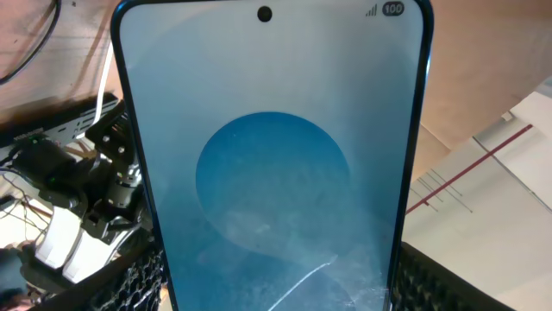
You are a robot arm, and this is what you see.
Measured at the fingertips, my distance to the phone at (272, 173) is 3 cm.
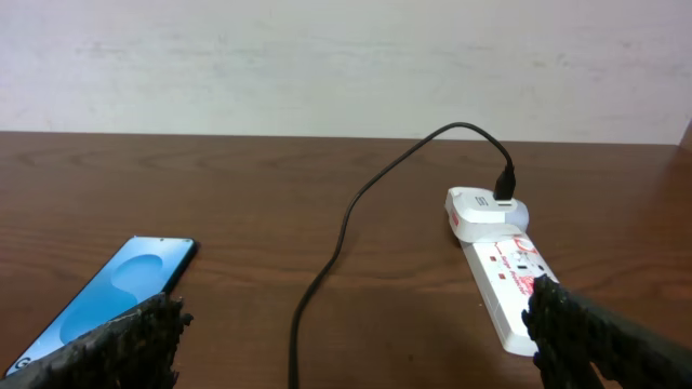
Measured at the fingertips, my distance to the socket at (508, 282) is 25 cm.
